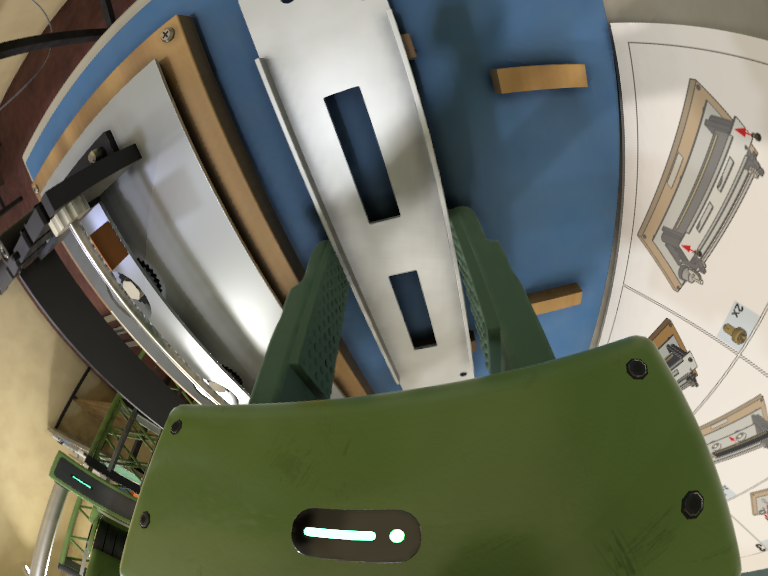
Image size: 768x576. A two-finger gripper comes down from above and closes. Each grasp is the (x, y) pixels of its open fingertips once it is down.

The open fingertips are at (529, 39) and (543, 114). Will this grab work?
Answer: Yes

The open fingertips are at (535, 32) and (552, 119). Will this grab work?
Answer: Yes

